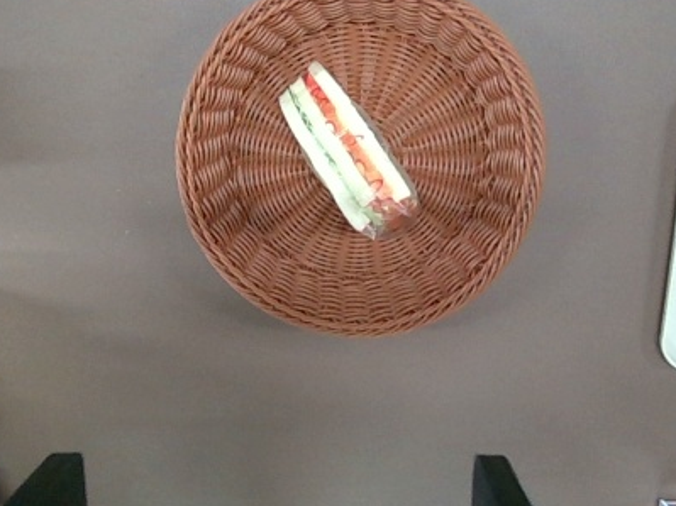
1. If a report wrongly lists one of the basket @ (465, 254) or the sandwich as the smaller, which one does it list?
the basket
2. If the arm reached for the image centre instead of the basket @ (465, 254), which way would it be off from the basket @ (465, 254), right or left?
left
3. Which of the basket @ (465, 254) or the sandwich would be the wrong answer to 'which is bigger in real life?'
the sandwich
